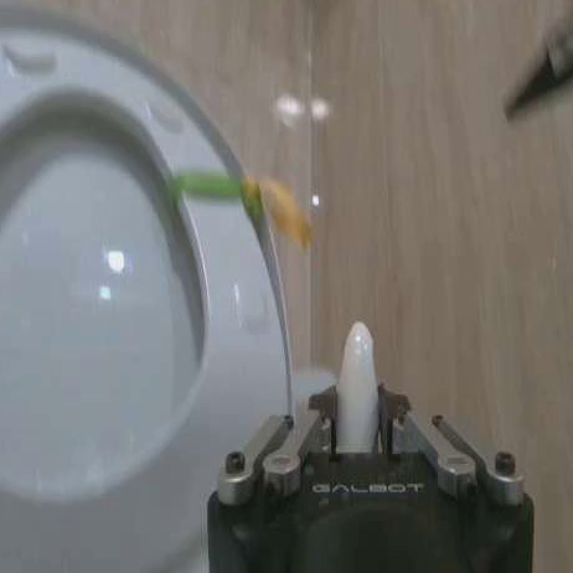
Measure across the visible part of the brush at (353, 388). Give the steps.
Actual size ≈ 1.9 cm
Endpoints: (336, 388), (377, 388)
Size in the image = 377 - 336 = 41 px
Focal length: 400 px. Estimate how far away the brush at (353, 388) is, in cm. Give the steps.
Distance from the camera = focal length * actual size / size in the image = 400 * 1.9 / 41 = 18.5 cm
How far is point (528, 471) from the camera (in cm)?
51.1
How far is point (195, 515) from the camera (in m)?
0.325
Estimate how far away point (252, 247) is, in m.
0.462
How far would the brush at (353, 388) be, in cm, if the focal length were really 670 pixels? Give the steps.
Distance from the camera = focal length * actual size / size in the image = 670 * 1.9 / 41 = 31.0 cm
